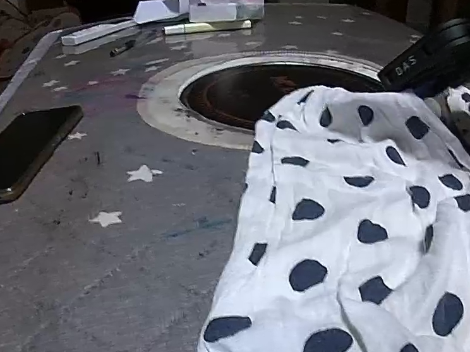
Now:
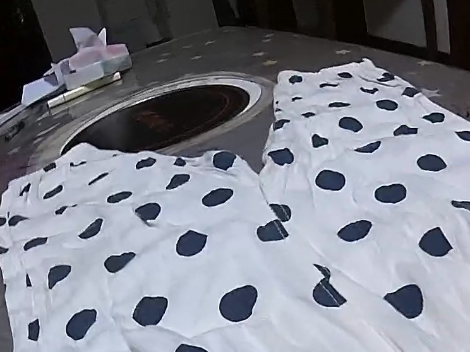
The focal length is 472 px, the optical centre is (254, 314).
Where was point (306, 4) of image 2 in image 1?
[422, 4]
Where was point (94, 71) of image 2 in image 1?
[226, 11]
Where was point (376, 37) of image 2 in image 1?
out of view
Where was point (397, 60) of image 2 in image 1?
out of view
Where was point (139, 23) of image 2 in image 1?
out of view
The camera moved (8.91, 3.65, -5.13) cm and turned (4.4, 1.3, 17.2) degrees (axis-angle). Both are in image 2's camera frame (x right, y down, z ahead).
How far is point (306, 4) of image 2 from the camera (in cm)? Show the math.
Same point in image 1: (422, 4)
Lens distortion: too large to triangulate
Estimated depth: about 364.2 cm
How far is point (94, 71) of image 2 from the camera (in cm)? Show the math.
Same point in image 1: (226, 11)
Lens distortion: too large to triangulate
Estimated depth: about 72.1 cm
